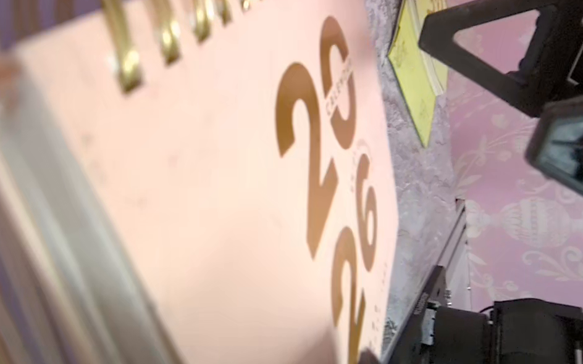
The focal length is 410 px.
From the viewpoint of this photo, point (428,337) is 18.5 in away.
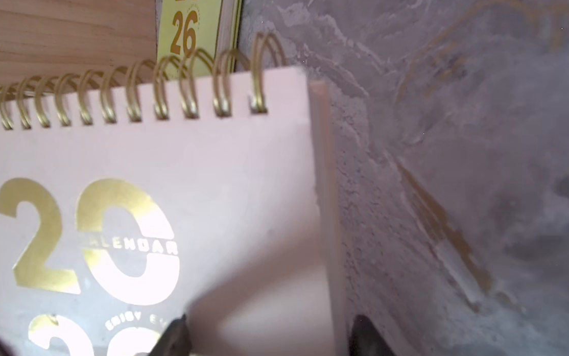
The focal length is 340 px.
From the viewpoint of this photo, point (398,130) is 5.4 in away.
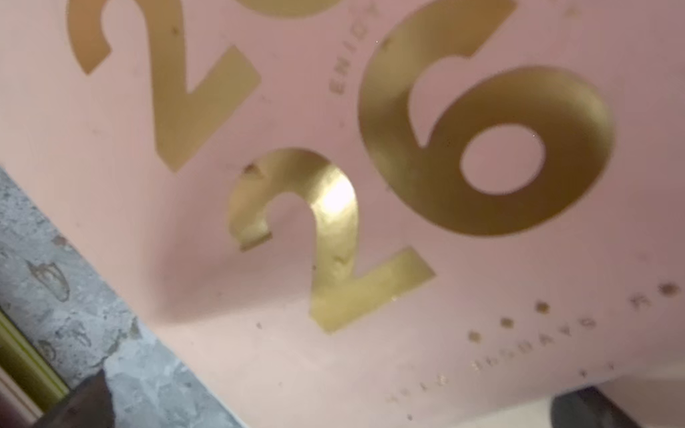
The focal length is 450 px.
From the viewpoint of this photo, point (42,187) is 4.3 in away.
